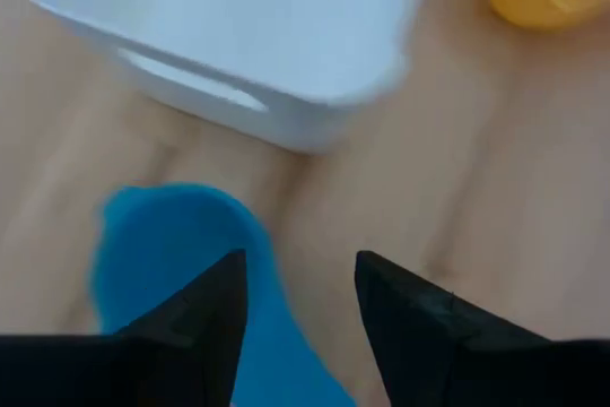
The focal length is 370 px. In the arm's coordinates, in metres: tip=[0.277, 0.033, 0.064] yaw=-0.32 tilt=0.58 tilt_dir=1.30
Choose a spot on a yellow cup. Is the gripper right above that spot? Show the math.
Yellow cup: pixel (520, 16)
Going straight down, the gripper lands at: (302, 279)
Offset right in the picture ~ 0.107 m
Offset up in the picture ~ 0.124 m
Picture right, in the arm's axes = (cos(yaw), sin(yaw)) = (cos(-0.32), sin(-0.32)) = (0.949, -0.315)
Picture up, in the arm's axes = (-sin(yaw), cos(yaw)) = (0.315, 0.949)
Move = offset right * picture right + offset up * picture up = 0.107 * (0.949, -0.315) + 0.124 * (0.315, 0.949) = (0.141, 0.084) m
New position = tip + move = (0.277, 0.033) + (0.141, 0.084) = (0.418, 0.117) m
Length of the move = sqrt(0.141**2 + 0.084**2) = 0.164 m
Lined up (within 0.02 m)? 0.164 >= 0.02, so no
